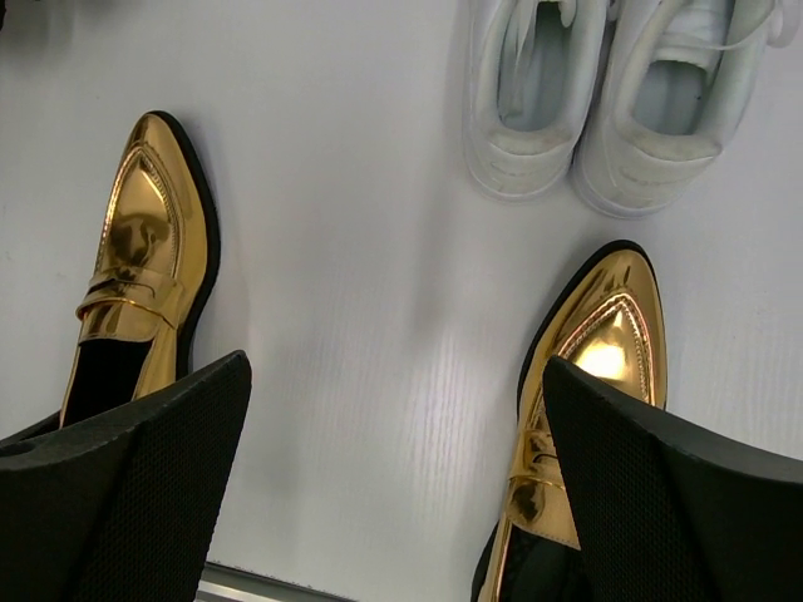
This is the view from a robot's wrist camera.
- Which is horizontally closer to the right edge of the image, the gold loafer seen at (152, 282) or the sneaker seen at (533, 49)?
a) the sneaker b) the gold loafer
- a) the sneaker
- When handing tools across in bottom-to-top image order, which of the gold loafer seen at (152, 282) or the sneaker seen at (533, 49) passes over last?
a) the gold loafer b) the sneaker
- b) the sneaker
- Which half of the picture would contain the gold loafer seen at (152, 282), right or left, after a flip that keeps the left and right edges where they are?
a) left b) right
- a) left
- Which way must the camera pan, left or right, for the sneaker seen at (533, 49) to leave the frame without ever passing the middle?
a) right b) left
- b) left
